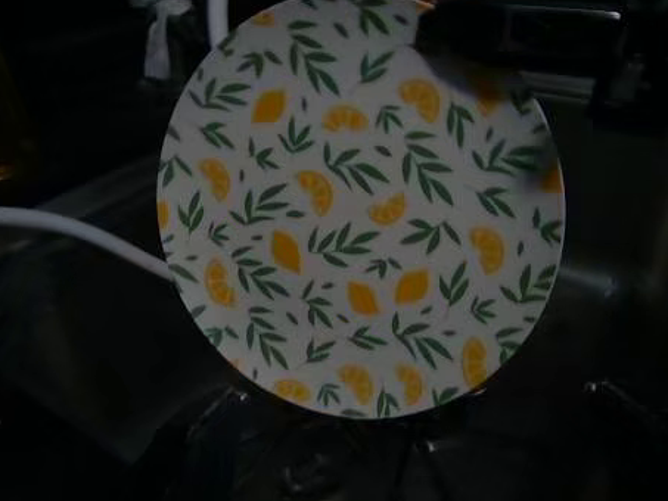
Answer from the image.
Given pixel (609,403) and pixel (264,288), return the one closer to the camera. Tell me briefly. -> That would be pixel (609,403).
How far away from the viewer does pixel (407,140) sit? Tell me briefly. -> 26.4 centimeters, roughly.
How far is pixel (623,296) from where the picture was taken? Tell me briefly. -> It's 54.2 centimeters away.
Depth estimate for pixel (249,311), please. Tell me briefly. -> 29.1 centimeters, roughly.
